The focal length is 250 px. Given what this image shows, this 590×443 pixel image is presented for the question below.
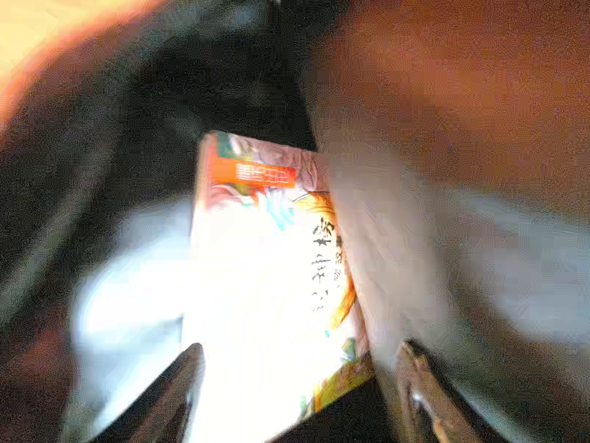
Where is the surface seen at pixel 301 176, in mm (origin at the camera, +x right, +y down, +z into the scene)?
(4, -27, 159)

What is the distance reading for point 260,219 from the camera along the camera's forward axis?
5.86 inches

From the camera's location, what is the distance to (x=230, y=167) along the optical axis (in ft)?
0.46

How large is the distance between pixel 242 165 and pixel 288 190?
32 mm

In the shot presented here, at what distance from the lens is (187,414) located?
0.09 metres

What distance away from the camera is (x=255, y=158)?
0.14m

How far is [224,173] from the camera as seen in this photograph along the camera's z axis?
138 millimetres

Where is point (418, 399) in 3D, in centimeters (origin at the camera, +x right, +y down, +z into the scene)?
(4.0, 5.4, 8.2)

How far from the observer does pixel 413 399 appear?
0.09 metres

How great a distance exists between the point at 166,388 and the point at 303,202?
111 mm

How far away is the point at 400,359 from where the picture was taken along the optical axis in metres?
0.10

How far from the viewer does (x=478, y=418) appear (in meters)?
0.06

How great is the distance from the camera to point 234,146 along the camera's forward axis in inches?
5.46

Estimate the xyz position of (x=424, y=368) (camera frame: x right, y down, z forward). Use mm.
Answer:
(42, 44, 80)

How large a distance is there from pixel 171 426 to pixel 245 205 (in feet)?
0.31
